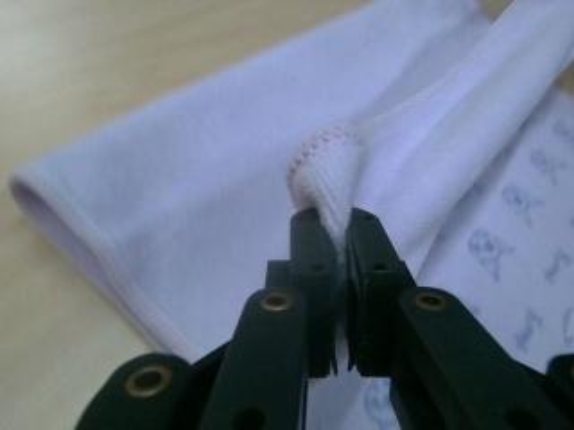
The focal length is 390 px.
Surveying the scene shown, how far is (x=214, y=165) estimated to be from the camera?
20.3 centimetres

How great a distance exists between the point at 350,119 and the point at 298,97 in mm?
36

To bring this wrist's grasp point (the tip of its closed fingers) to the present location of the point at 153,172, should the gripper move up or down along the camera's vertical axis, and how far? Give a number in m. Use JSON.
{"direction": "up", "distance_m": 0.028}

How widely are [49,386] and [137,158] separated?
0.336 feet

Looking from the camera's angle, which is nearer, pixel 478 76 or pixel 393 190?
pixel 393 190

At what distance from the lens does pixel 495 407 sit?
4.8 cm

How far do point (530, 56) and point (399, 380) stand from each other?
0.712 feet

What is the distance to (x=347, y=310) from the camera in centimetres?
8.7

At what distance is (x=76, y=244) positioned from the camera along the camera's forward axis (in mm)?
164

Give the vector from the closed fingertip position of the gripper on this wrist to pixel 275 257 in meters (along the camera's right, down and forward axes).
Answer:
(-0.017, 0.012, 0.071)

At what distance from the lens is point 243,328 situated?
65 millimetres

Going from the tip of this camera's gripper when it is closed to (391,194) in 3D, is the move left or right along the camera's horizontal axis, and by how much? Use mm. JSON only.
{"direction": "right", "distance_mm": 30}

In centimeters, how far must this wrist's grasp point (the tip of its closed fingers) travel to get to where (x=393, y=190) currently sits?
5.4

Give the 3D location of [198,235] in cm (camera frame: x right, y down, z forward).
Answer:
(-4.1, 1.0, 18.0)

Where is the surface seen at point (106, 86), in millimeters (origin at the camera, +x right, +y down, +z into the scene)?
(-99, -70, 214)

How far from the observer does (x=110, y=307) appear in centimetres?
15.5

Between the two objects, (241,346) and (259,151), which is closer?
(241,346)

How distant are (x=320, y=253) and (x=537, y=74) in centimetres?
19.8

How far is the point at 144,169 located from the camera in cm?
18.8

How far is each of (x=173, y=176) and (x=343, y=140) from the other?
0.105 m

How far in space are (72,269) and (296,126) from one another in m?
0.141

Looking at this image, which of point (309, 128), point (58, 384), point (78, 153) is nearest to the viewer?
point (58, 384)

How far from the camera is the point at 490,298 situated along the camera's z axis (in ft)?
0.644

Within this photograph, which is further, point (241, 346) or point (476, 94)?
point (476, 94)

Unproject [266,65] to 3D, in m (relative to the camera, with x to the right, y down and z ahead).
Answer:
(-0.013, -0.096, 0.250)

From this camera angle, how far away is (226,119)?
8.66 inches

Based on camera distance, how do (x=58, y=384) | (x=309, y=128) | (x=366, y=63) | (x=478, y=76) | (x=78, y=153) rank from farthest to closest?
(x=366, y=63) > (x=309, y=128) > (x=478, y=76) > (x=78, y=153) > (x=58, y=384)
